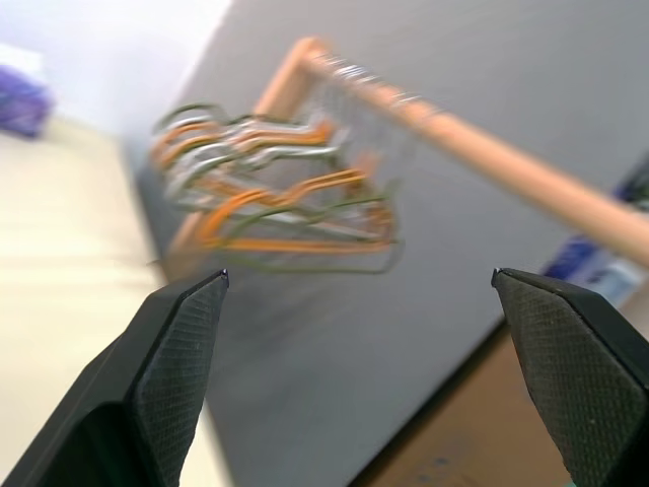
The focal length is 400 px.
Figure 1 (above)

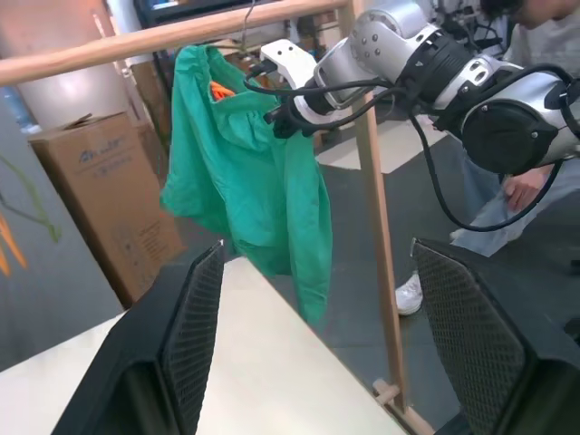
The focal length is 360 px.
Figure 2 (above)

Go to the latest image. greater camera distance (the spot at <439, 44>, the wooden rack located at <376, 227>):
the wooden rack located at <376, 227>
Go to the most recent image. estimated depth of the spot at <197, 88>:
49.7 cm
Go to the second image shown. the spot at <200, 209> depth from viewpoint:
62.6 cm
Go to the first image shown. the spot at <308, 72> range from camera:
43.2 cm
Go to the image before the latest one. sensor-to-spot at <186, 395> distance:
7.6 cm
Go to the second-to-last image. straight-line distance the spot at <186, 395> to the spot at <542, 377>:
7.3 cm
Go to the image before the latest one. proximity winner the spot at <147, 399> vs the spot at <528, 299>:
the spot at <147, 399>
